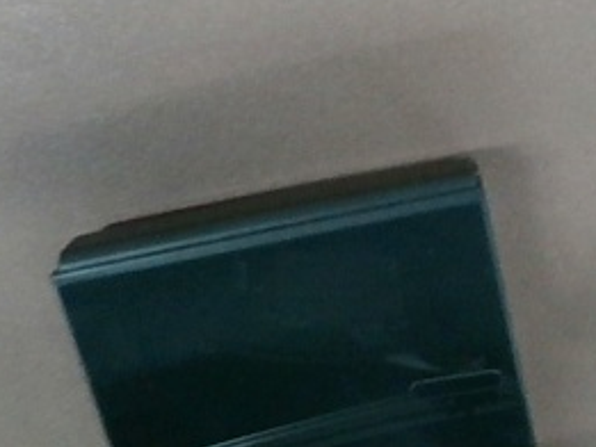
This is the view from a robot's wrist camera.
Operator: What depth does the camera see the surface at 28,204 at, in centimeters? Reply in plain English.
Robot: The distance from the camera to the surface at 28,204 is 16.1 centimetres.
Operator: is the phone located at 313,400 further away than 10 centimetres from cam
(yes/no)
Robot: yes
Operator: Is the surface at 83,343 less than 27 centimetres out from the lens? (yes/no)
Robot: yes
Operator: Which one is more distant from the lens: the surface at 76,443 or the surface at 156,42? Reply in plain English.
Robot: When the surface at 76,443 and the surface at 156,42 are compared by camera distance, the farther is the surface at 76,443.
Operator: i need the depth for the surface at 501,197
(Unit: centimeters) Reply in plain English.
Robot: Measured from the camera, the surface at 501,197 is 15.0 centimetres away.
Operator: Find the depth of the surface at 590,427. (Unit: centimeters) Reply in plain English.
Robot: Looking through the camera, the surface at 590,427 is about 16.3 centimetres away.
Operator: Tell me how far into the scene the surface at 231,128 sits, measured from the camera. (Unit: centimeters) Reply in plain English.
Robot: The distance from the camera to the surface at 231,128 comes out to 15.2 centimetres.
